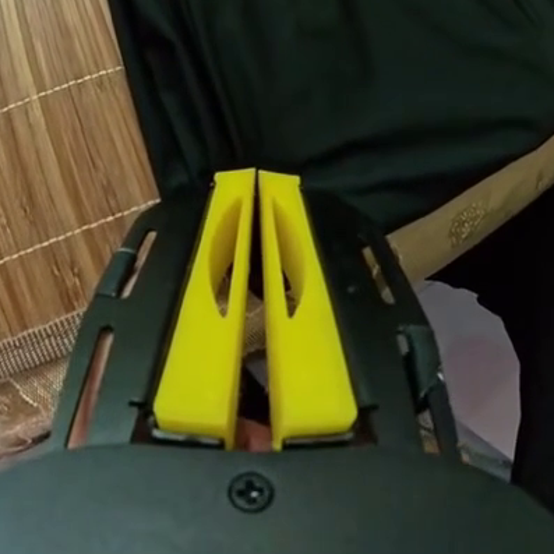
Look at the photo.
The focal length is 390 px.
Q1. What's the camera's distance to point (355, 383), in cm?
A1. 7.4 cm.

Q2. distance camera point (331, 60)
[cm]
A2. 23.3 cm.

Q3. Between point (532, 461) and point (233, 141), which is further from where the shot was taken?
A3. Point (532, 461).

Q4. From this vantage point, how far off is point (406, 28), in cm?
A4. 24.5 cm.

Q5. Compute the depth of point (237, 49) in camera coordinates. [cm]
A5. 21.4 cm.

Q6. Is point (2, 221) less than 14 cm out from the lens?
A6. No.

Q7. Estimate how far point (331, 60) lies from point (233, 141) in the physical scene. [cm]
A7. 9.0 cm.

